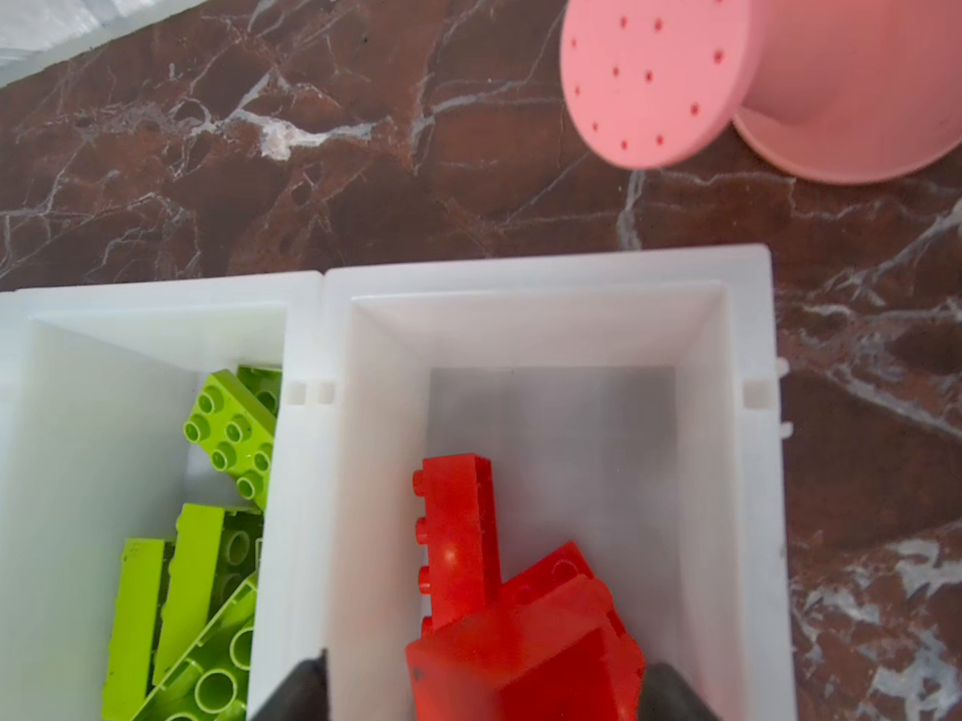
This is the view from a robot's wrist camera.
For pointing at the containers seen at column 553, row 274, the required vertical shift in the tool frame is up.
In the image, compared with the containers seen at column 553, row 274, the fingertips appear lower.
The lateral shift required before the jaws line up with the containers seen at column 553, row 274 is 0.9 inches right.
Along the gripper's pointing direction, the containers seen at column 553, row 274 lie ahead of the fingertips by 2.7 inches.
